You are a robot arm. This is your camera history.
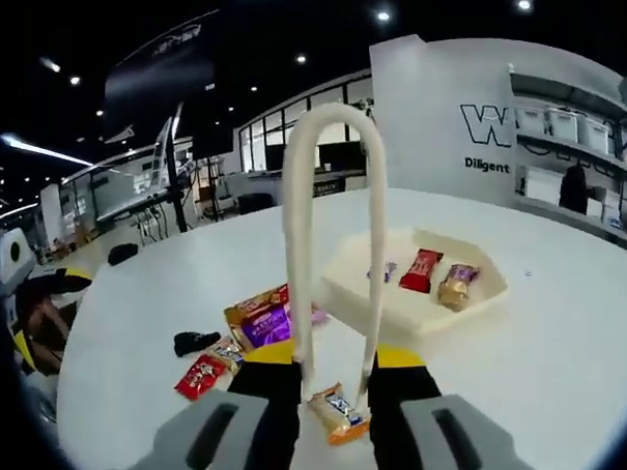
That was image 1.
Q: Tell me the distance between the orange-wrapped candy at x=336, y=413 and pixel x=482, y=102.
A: 103.2 inches.
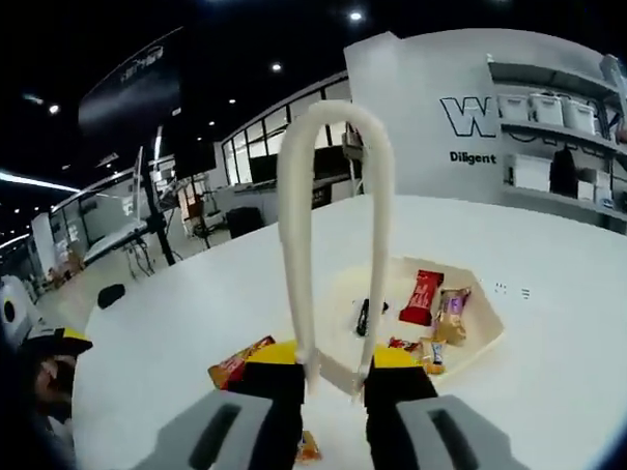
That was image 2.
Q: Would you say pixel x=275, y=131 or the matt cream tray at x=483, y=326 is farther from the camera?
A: Pixel x=275, y=131.
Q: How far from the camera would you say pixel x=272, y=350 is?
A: 3.5 inches.
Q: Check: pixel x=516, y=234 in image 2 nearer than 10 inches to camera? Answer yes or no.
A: No.
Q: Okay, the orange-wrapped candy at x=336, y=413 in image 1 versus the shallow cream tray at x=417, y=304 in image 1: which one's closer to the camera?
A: The orange-wrapped candy.
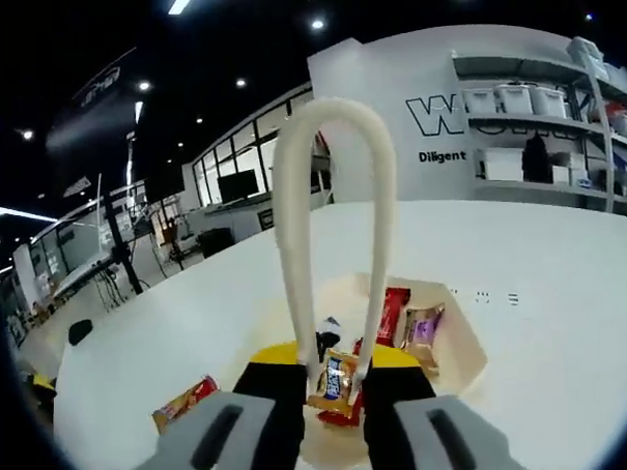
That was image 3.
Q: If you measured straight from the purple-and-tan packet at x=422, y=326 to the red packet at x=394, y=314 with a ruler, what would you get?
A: 1.4 inches.
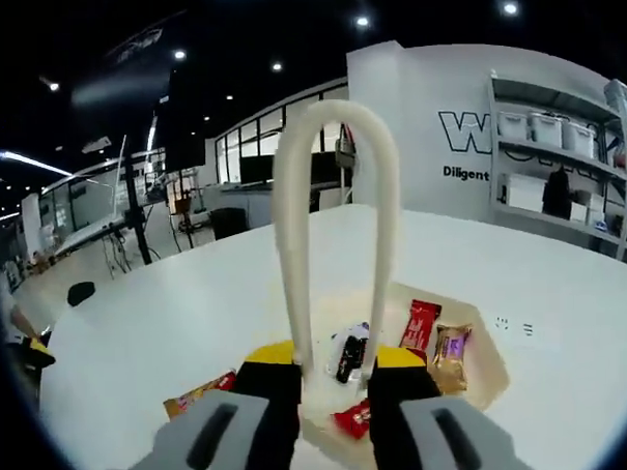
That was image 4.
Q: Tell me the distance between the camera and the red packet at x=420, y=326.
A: 7.4 inches.
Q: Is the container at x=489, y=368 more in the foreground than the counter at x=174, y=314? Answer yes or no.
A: Yes.
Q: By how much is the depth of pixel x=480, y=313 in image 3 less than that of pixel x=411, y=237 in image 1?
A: 5.4 inches.
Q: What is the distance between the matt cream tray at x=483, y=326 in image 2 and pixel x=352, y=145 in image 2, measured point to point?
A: 95.2 inches.
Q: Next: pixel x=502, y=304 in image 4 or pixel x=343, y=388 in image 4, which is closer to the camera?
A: Pixel x=343, y=388 in image 4.
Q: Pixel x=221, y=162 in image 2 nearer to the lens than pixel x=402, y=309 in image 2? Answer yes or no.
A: No.
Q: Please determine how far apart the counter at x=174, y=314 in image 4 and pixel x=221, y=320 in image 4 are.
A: 3.3 inches.
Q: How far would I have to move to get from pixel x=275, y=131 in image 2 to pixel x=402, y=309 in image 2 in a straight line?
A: 186.9 inches.
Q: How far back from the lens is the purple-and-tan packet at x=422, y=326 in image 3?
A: 6.3 inches.
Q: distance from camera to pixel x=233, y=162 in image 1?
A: 215.9 inches.
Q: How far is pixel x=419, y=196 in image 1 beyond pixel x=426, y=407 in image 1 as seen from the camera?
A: 27.5 inches.
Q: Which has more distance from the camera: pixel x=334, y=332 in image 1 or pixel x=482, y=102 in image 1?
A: Pixel x=482, y=102 in image 1.
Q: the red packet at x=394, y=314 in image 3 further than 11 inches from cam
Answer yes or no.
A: No.
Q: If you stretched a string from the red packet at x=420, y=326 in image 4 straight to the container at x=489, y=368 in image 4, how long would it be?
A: 3.5 inches.
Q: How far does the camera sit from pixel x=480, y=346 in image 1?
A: 5.0 inches.
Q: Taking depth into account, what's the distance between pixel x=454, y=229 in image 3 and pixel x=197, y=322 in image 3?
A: 21.1 inches.
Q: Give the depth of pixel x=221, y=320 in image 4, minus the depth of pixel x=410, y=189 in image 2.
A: -80.6 inches.
